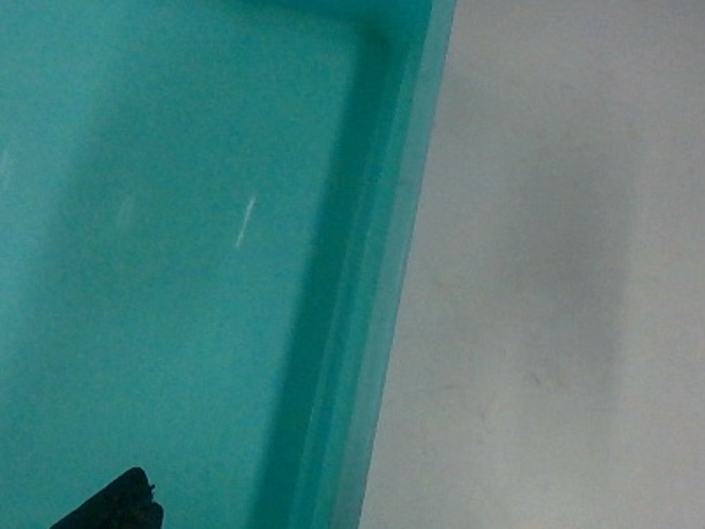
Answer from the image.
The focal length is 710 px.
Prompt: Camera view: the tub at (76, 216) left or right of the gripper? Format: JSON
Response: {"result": "left"}

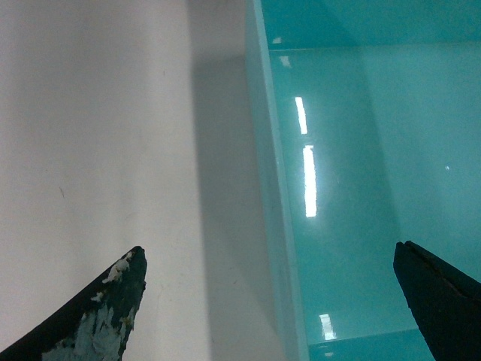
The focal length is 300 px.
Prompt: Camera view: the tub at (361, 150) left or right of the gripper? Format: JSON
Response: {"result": "right"}

